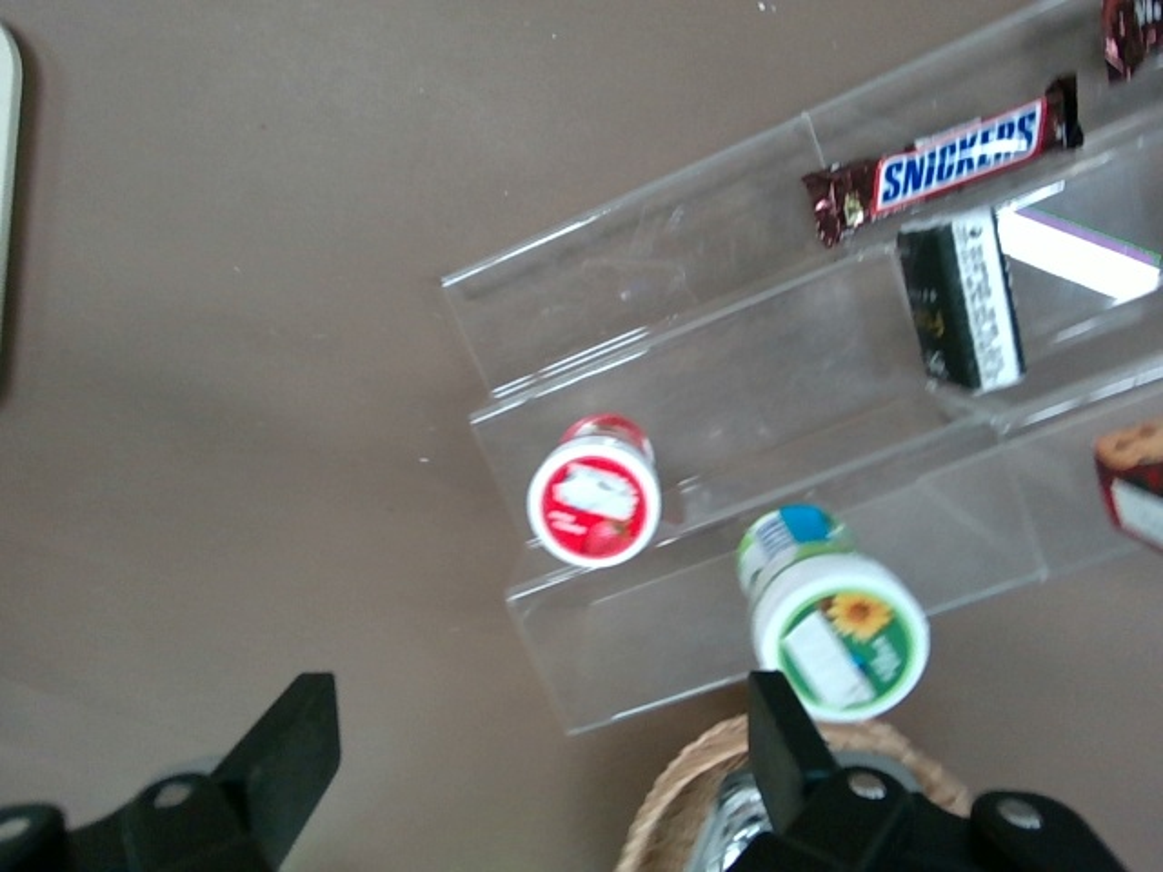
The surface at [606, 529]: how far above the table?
Roughly 17.1 centimetres
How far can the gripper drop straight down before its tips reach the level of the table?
Roughly 31.1 centimetres
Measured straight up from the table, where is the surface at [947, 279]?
Roughly 13.7 centimetres
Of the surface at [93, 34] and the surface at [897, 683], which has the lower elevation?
The surface at [93, 34]
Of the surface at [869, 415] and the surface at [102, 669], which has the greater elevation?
The surface at [869, 415]
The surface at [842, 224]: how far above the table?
Roughly 3.5 centimetres
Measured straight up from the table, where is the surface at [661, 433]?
Roughly 2.1 centimetres
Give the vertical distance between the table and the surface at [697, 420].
Roughly 2.4 centimetres
